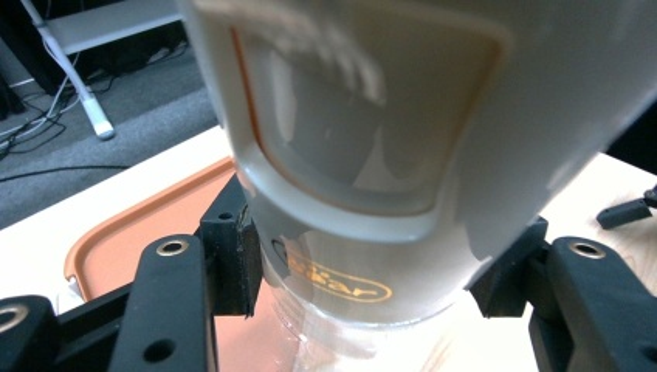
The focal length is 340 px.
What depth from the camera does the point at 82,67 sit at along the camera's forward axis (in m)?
1.84

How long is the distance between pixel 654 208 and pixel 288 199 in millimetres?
416

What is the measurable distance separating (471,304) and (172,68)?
2.11 meters

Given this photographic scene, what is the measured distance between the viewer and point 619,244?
332 millimetres

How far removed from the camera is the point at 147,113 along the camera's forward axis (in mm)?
1642

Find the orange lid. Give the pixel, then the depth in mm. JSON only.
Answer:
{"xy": [132, 233], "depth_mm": 254}

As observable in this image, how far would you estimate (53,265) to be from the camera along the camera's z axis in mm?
343

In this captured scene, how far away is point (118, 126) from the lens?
5.205 feet

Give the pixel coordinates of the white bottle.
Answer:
(364, 140)

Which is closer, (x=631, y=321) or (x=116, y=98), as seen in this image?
(x=631, y=321)

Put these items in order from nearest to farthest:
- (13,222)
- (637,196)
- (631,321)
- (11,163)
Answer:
(631,321) < (637,196) < (13,222) < (11,163)

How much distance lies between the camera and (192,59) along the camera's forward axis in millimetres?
2029

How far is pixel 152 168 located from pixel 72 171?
4.141ft

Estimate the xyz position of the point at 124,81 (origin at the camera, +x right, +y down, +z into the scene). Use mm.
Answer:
(-1147, -590, 1877)

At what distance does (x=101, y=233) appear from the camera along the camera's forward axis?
24.9 cm

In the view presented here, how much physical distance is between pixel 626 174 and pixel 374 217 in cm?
48.1

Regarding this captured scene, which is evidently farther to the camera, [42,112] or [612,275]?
[42,112]

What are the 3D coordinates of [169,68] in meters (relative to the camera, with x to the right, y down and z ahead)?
(-0.931, -0.688, 1.959)

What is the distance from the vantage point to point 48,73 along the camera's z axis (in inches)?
70.25
